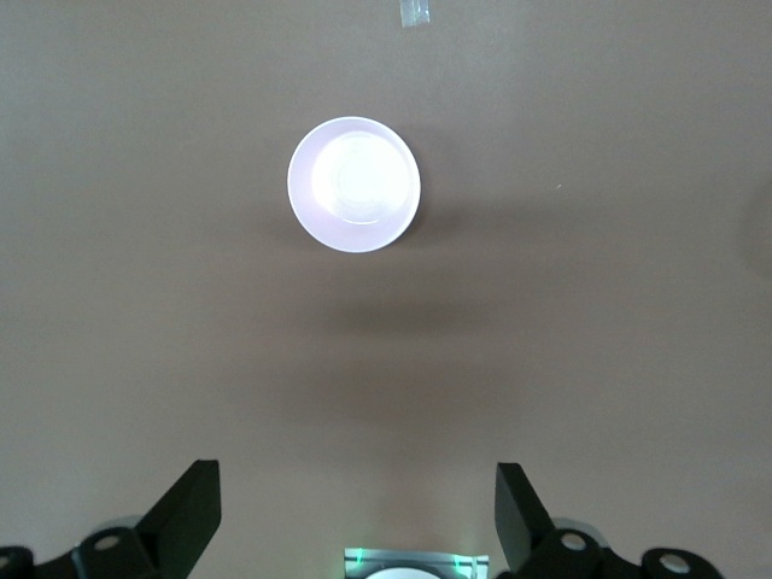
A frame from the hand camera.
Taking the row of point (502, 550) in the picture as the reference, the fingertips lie above it.
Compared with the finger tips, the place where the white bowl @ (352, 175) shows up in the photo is higher.
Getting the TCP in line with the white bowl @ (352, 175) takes 2.6 cm left and 15.2 cm up.
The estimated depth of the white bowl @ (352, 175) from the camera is 45.3 cm.
